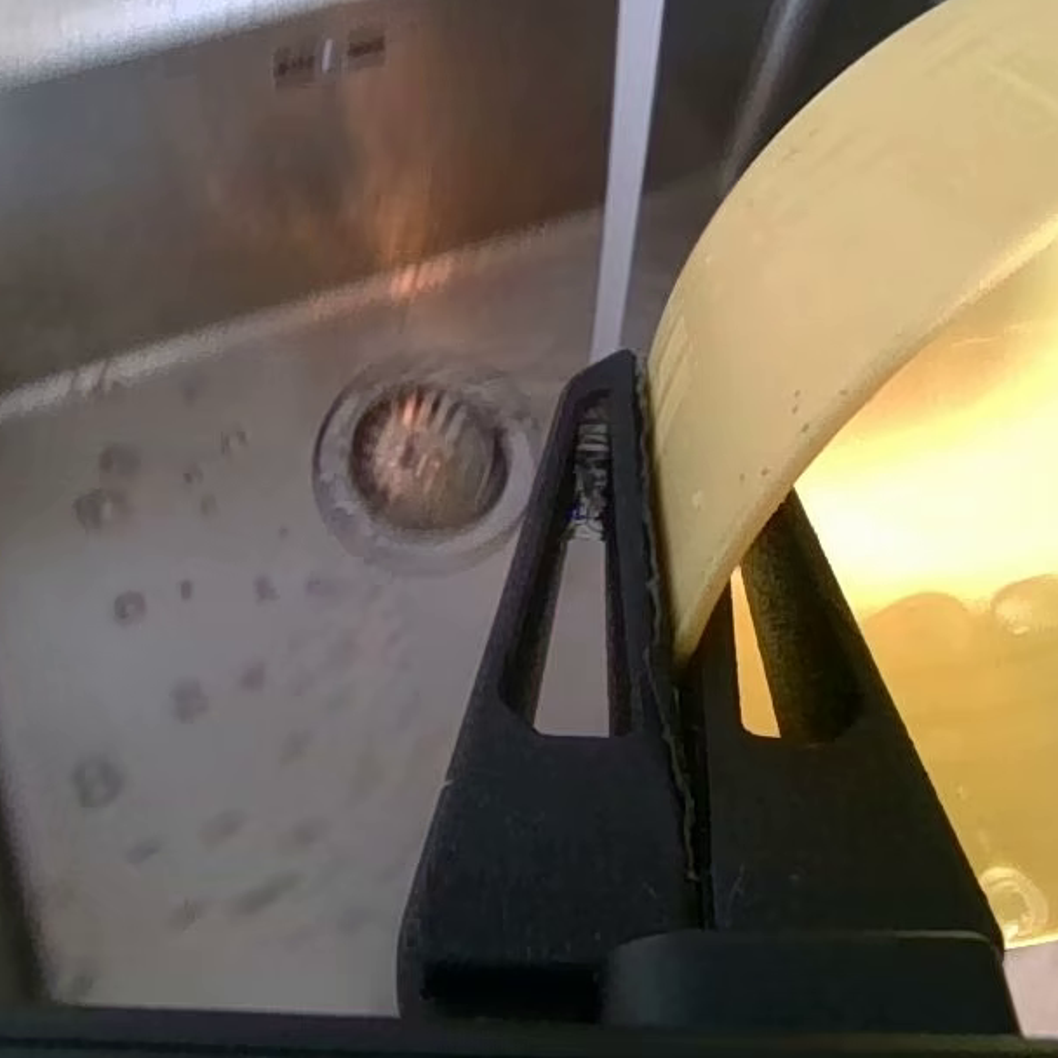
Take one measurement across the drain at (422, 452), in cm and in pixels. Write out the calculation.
Actual size ≈ 11.9 cm
Edges: (417, 571), (427, 359)
Apparent size = sqrt((427 - 417)^2 + (571 - 359)^2) = 212 px
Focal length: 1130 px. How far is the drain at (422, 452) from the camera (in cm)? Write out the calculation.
Depth = focal length * actual size / apparent size = 1130 * 11.9 / 212 = 63.4 cm
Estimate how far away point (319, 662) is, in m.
0.559
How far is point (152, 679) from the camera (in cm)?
54.5
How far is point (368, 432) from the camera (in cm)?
61.2
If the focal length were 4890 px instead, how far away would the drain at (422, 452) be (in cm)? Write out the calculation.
Depth = focal length * actual size / apparent size = 4890 * 11.9 / 212 = 274.5 cm
